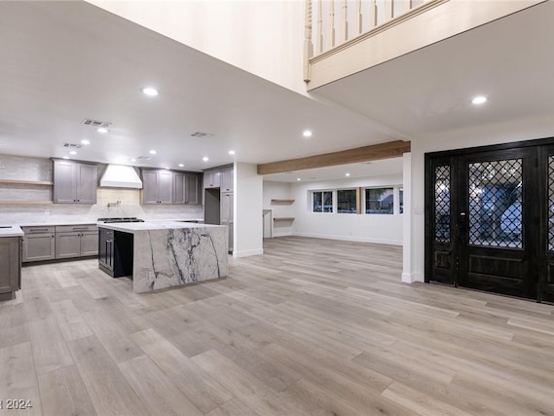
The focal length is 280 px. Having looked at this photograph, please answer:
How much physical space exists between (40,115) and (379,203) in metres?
9.12

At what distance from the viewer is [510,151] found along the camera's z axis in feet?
12.4

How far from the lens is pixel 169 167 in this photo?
823 cm

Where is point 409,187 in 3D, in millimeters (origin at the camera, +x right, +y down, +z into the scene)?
(2200, -339, 4601)

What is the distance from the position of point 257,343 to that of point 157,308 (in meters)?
1.62

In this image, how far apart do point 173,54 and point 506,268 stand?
4775 millimetres

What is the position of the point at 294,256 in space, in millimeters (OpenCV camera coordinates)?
(459, 1239, 7194)

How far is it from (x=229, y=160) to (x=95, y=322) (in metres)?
4.59

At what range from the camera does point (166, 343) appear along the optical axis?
2657mm

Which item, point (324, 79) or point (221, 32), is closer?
point (221, 32)

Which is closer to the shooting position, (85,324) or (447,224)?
(85,324)

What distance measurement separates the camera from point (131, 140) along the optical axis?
5.01 metres

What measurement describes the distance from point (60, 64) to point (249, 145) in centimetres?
317

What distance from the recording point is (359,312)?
3.35 m

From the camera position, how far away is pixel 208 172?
840 cm

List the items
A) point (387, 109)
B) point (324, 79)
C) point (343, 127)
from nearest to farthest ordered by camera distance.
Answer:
point (324, 79), point (387, 109), point (343, 127)

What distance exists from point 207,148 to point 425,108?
3.89 meters

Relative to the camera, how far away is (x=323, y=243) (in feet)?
32.3

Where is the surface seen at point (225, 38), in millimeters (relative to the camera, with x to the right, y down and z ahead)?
(-394, -1307, 2202)

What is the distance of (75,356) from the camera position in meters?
2.45

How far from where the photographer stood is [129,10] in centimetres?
174

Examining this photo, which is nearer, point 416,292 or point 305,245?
point 416,292

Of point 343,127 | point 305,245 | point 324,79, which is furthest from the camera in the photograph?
point 305,245
